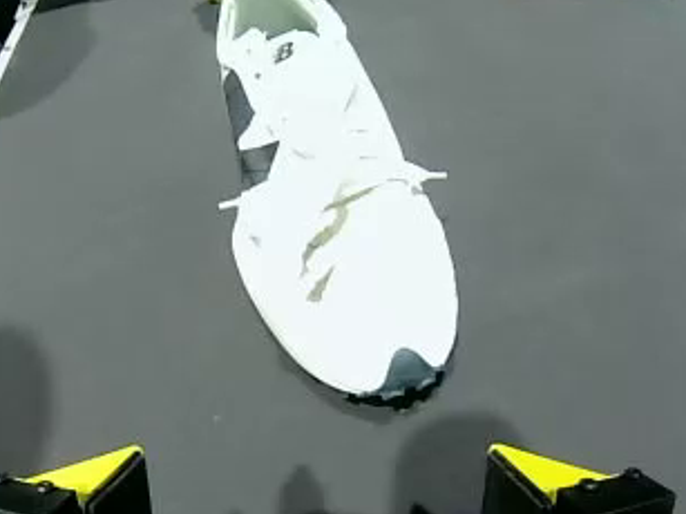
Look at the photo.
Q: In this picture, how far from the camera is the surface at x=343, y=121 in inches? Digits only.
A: 8.9
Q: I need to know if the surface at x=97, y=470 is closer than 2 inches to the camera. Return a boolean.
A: false
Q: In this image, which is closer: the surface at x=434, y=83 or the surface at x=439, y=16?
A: surface at x=434, y=83
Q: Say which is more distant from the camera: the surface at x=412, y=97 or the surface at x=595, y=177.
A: surface at x=412, y=97
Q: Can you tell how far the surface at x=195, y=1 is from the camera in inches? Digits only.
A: 19.0
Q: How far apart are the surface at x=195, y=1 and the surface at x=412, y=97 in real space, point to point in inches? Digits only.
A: 12.4
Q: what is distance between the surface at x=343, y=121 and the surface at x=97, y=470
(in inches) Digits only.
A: 7.4
